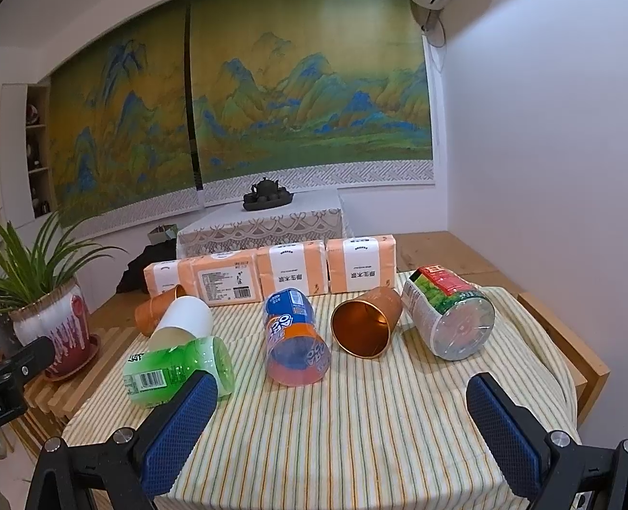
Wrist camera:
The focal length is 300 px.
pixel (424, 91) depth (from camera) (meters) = 1.56
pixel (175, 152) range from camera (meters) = 1.72
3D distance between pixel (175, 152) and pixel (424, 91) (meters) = 1.62
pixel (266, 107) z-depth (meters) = 1.64
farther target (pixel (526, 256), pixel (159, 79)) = pixel (159, 79)
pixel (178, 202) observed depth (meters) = 1.83
